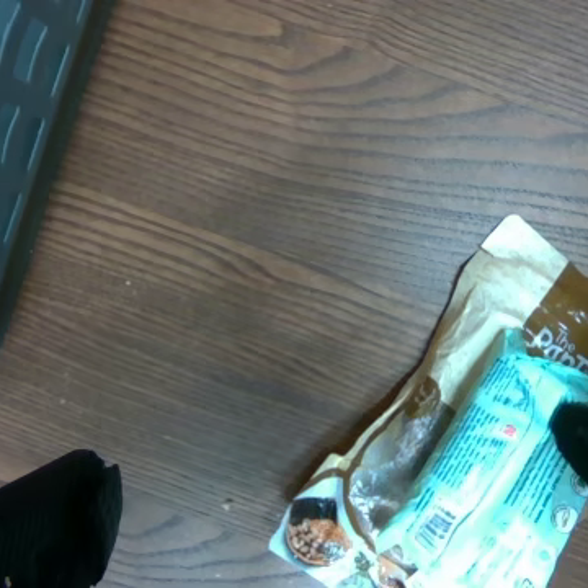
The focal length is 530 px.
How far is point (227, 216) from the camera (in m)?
0.298
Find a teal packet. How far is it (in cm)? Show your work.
Position in the image: (481, 528)
Endpoints: (440, 442), (573, 525)
Span in pixels = √((573 - 440)² + (525 - 442)²) = 157 px
Physical span ≈ 7.5 cm
Depth = focal length × physical span / span in pixels = 530 × 7.5 / 157 = 25.3 cm
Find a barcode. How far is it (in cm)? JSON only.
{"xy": [433, 533], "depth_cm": 26.0}
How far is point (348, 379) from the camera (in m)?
0.304
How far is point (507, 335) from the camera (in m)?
0.276
